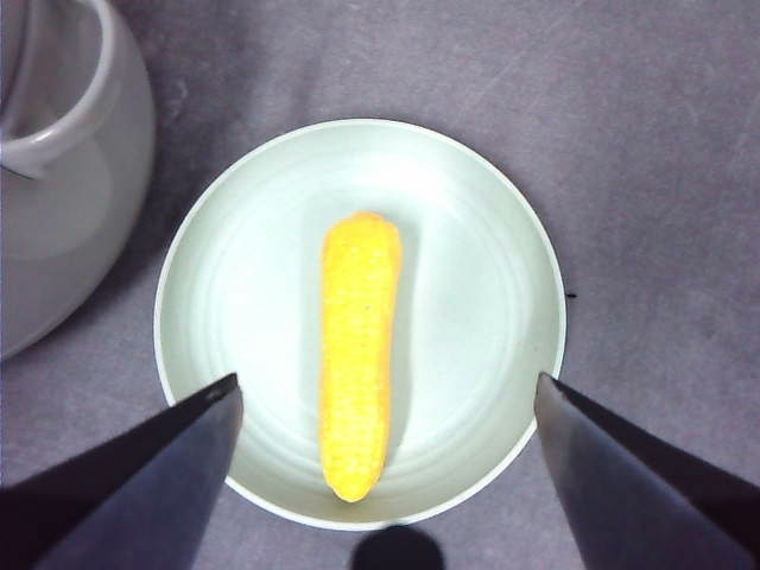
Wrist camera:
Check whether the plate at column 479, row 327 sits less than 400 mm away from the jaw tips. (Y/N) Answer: Y
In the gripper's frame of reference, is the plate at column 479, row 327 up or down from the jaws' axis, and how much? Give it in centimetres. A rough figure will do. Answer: 5 cm down.
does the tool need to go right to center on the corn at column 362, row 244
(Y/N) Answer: N
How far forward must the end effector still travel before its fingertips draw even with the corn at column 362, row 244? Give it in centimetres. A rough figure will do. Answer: Approximately 13 cm.
